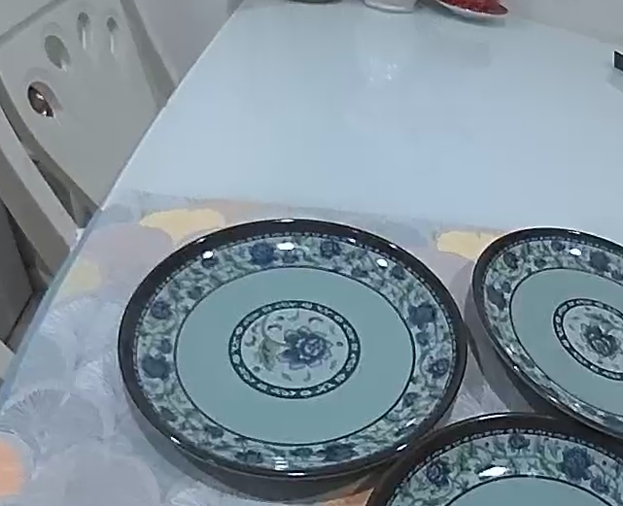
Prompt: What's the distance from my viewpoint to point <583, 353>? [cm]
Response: Maybe 31.2 cm.

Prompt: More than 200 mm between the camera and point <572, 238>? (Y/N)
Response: Y

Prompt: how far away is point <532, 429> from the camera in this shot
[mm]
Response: Close to 261 mm.

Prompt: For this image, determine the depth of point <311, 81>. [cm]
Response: I'd estimate 61.0 cm.

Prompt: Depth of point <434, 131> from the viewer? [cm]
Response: It's roughly 53.8 cm from the lens.

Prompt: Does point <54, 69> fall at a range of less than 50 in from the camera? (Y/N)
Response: Y

